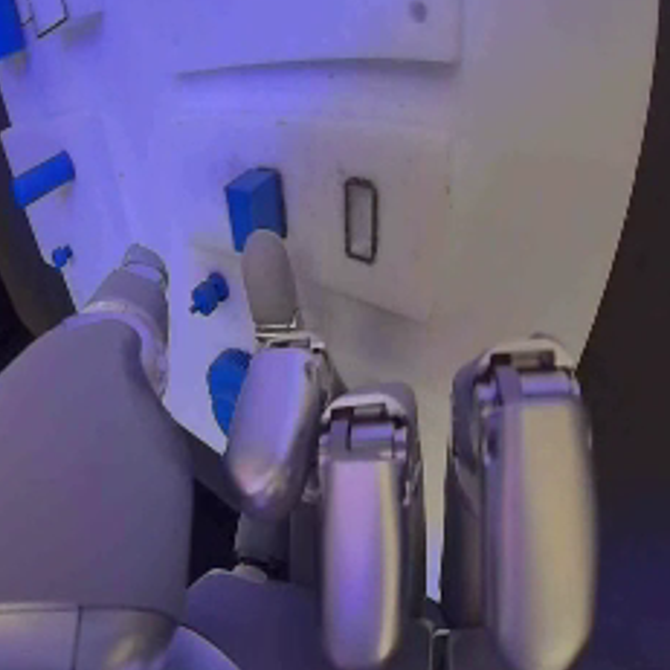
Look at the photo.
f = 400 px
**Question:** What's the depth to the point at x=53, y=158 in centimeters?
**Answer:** Its depth is about 18.2 centimetres.

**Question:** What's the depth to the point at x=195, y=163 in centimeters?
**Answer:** Its depth is about 15.5 centimetres.

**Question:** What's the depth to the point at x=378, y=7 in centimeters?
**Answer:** Its depth is about 9.8 centimetres.

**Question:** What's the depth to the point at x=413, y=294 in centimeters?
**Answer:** Its depth is about 14.1 centimetres.

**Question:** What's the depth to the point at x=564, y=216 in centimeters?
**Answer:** Its depth is about 10.8 centimetres.

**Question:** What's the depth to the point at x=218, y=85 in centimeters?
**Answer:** Its depth is about 13.5 centimetres.

